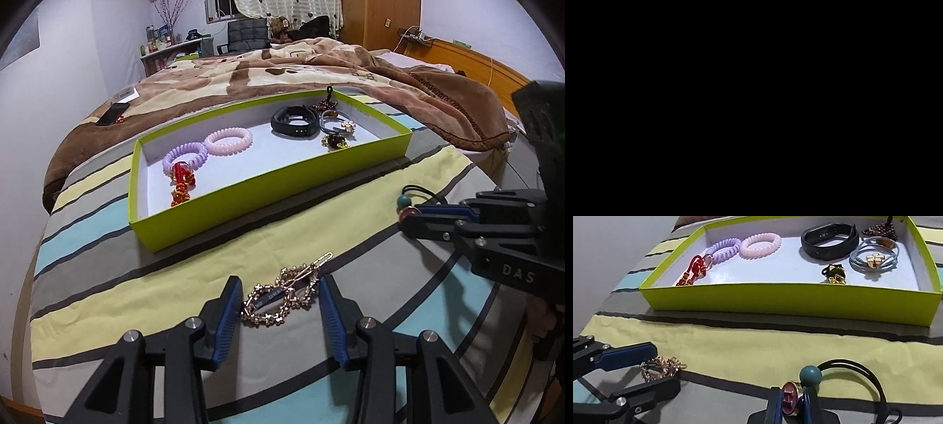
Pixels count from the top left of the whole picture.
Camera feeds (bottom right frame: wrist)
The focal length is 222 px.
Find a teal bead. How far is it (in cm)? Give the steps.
Position in the image: (810, 375)
Edges: (799, 375), (822, 375)
Apparent size = 822 - 799 = 23 px
True size: about 1.3 cm
Depth = focal length * true size / apparent size = 222 * 1.3 / 23 = 12.5 cm
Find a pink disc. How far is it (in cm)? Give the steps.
Position in the image: (790, 403)
Edges: (789, 415), (790, 381)
Apparent size = sqrt((790 - 789)^2 + (415 - 381)^2) = 34 px
True size: about 1.9 cm
Depth = focal length * true size / apparent size = 222 * 1.9 / 34 = 12.4 cm
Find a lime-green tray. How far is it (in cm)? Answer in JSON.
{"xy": [792, 306], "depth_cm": 16.1}
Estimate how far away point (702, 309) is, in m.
0.191
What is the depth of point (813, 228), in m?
0.224
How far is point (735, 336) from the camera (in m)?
0.167
